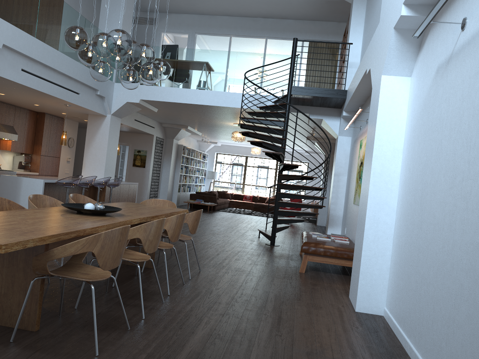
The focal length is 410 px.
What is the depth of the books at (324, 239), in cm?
680.8
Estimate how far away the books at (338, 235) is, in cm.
738.2
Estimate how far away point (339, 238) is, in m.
7.048
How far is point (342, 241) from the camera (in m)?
6.723
